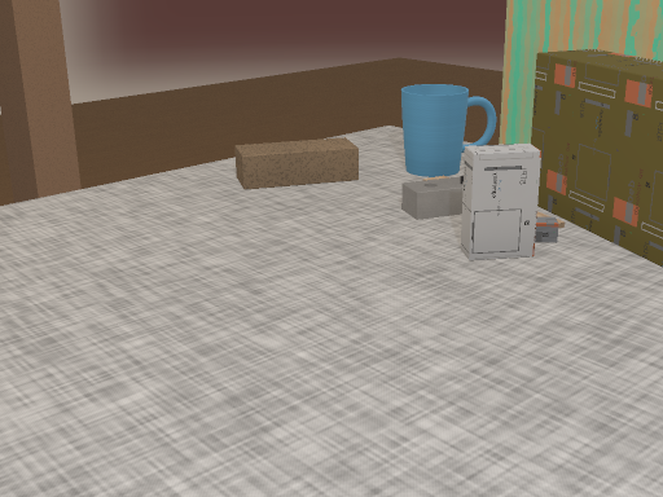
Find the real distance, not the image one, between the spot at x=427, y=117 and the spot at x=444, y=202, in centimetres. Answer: 14.8 cm.
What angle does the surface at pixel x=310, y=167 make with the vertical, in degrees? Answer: 0 degrees.
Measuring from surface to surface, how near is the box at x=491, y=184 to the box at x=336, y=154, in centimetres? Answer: 23.9 cm.
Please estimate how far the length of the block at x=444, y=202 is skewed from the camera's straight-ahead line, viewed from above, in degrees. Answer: 71 degrees.
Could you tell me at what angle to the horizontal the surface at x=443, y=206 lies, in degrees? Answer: 90 degrees.
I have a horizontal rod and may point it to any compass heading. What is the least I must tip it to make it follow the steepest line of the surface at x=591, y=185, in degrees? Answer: 90 degrees.
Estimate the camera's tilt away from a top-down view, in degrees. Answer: 70 degrees.
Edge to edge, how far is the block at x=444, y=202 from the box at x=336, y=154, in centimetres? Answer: 11.4 cm.
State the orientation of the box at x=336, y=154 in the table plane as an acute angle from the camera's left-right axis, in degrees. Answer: 15 degrees.
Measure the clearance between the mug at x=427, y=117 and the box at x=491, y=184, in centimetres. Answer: 22.5 cm.
